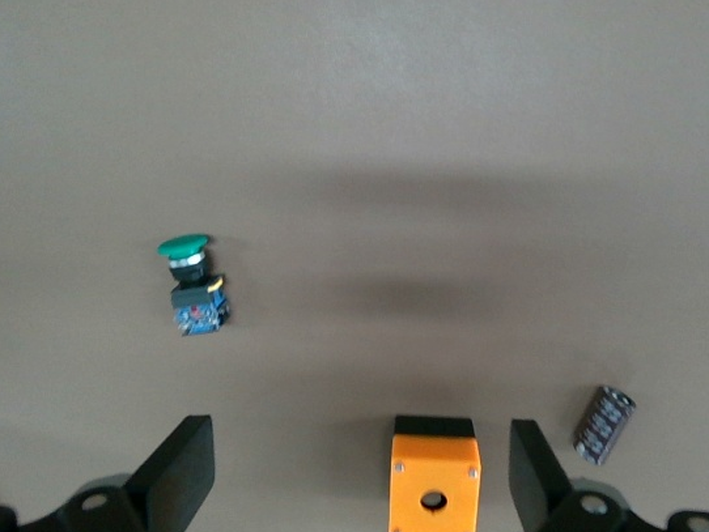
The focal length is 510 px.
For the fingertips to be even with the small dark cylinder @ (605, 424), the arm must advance 256mm.
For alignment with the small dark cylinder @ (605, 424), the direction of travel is right.
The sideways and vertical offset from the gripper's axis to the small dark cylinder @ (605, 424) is 190mm to the right and 123mm down.
